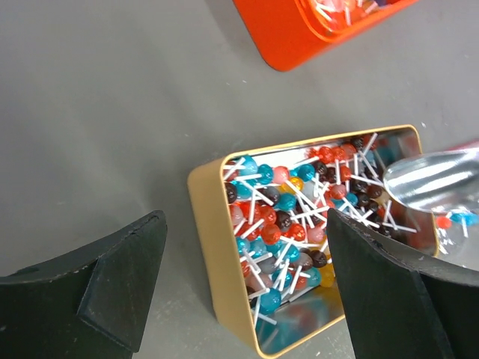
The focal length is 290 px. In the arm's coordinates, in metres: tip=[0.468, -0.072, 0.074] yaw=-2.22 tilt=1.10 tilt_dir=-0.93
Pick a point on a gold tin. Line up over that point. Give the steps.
Gold tin: pixel (303, 318)
Where the gripper would land: (206, 219)
Offset right in the picture ≈ 0.061 m
Offset up in the picture ≈ -0.065 m
Picture right, in the arm's axes = (cos(yaw), sin(yaw)) = (cos(-2.22), sin(-2.22)) = (-0.605, -0.797)
Picture up, in the arm's axes = (-sin(yaw), cos(yaw)) = (0.797, -0.605)
Move = offset right × picture right + offset up × picture up = 0.061 × (-0.605, -0.797) + (-0.065) × (0.797, -0.605) = (-0.089, -0.009) m
Target = tip + move = (0.468, -0.072) + (-0.089, -0.009) = (0.379, -0.081) m
Distance to move = √((-0.089)² + (-0.009)²) = 0.089 m
Lined up to begin with (within 0.02 m)? 0.089 ≥ 0.02, so no
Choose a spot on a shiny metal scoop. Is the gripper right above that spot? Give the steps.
Shiny metal scoop: pixel (438, 183)
Where the gripper would land: (206, 219)
Offset right in the picture ≈ 0.144 m
Offset up in the picture ≈ 0.025 m
Picture right, in the arm's axes = (cos(yaw), sin(yaw)) = (cos(-2.22), sin(-2.22)) = (-0.605, -0.797)
Picture up, in the arm's axes = (-sin(yaw), cos(yaw)) = (0.797, -0.605)
Move = offset right × picture right + offset up × picture up = 0.144 × (-0.605, -0.797) + 0.025 × (0.797, -0.605) = (-0.067, -0.130) m
Target = tip + move = (0.468, -0.072) + (-0.067, -0.130) = (0.401, -0.202) m
Distance to move = √((-0.067)² + (-0.130)²) = 0.146 m
Lined up (within 0.02 m)? 0.146 ≥ 0.02, so no
